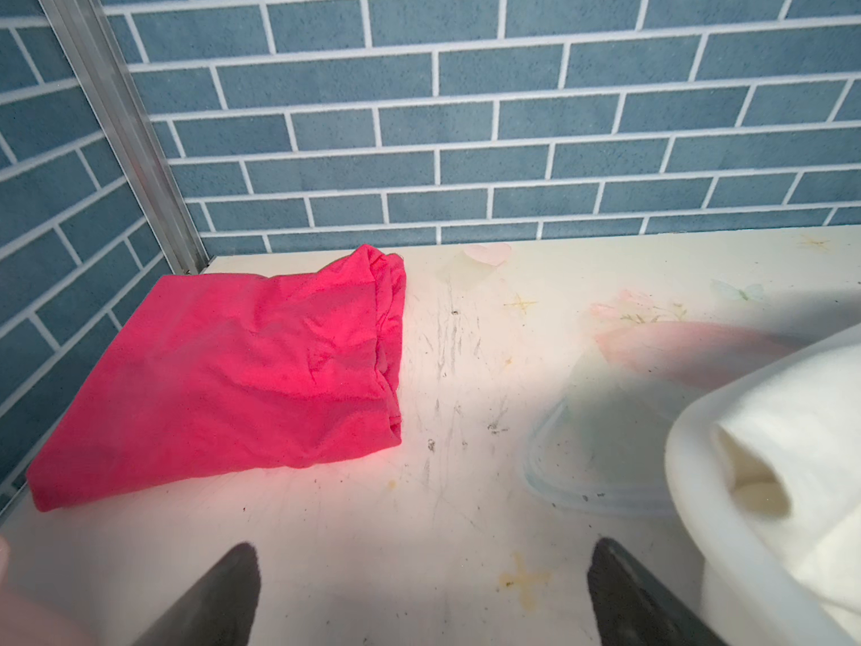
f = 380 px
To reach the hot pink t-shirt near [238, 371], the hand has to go left.
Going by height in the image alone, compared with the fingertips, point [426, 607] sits lower.
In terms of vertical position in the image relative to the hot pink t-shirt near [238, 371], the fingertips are further down.
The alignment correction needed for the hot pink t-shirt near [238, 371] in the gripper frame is 117 mm to the left and 44 mm down.
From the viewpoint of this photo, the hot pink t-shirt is 250 mm away.
